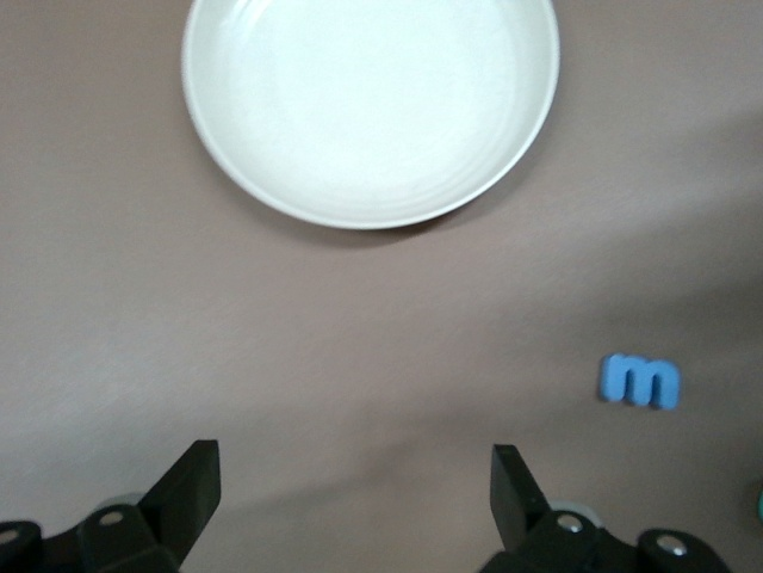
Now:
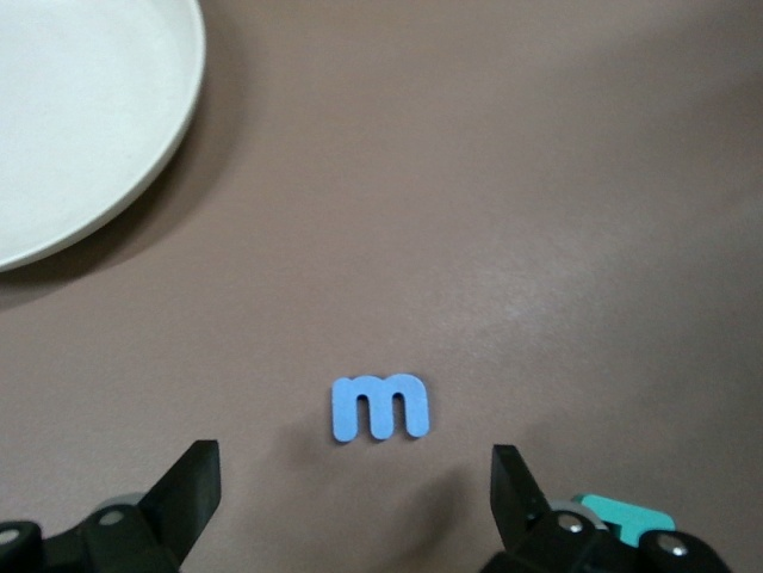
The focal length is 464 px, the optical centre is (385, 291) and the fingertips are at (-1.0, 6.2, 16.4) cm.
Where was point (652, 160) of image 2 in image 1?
out of view
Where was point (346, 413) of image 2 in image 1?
[619, 381]
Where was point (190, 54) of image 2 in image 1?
[529, 57]
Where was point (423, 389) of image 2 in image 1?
[677, 376]
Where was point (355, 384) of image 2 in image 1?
[627, 361]
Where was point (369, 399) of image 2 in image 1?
[636, 374]
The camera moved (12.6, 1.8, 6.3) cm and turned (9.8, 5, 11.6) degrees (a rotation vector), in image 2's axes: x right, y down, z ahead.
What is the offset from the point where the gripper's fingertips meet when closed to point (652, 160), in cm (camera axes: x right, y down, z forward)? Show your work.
Same point in image 1: out of view, so can't triangulate
Estimated depth: about 21.9 cm
Right of the camera: about 12.8 cm
Down from the camera: about -6.3 cm
From the fingertips = (right, down, depth) - fingertips = (12.8, -6.3, 21.9) - (-1.0, 6.2, 16.4) = (13.8, -12.5, 5.5) cm
Would closing now pinch that exact spot? no
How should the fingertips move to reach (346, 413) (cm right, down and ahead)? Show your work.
Same point in image 1: (619, 381)
Lens distortion: small
Without the rotation = (619, 381) rotated by (-9.8, -5, -11.6) degrees = (599, 415)
Parallax in x = 599 - 346 = 253 px
Pixels from centre = 599 - 385 = 214 px
Depth = (focal length * move right - pixels from centre * move ahead) / parallax = (464 * 12.6 - 214 * 6.3) / 253 = (5846.4 - 1348.2) / 253 = 4498.2 / 253 = 17.8 cm
Right of the camera = (x - centre x) * depth / focal length = (346 - 385) * 17.8 / 464 = -1.5 cm
Down from the camera = (y - centre y) * depth / focal length = (413 - 291) * 17.8 / 464 = 4.7 cm
From the fingertips = (right, down, depth) - fingertips = (-1.5, 4.7, 17.8) - (-1.0, 6.2, 16.4) = (-0.5, -1.5, 1.4) cm
Would closing now pinch that exact spot? no
